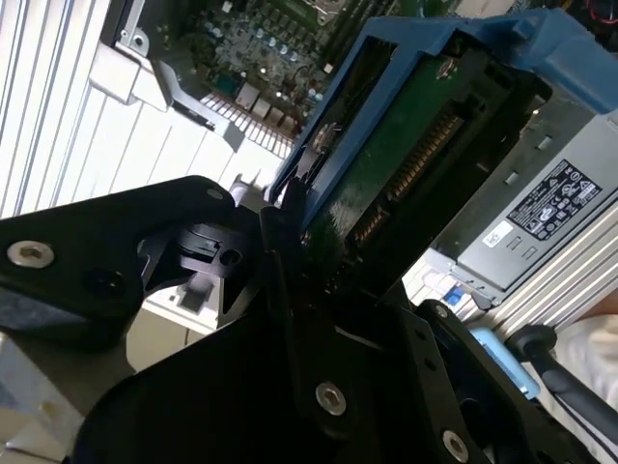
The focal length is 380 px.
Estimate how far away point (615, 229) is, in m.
0.54
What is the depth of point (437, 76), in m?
0.10
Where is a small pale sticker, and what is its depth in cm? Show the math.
Pixel: (500, 231)
Opposite edges: (486, 245), (508, 223)
Span in the image = √((508 − 486)² + (245 − 223)²) = 31 px
Physical span ≈ 2.7 cm
Depth = focal length × physical span / span in the image = 380 × 2.7 / 31 = 33.1 cm
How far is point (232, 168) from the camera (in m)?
0.49
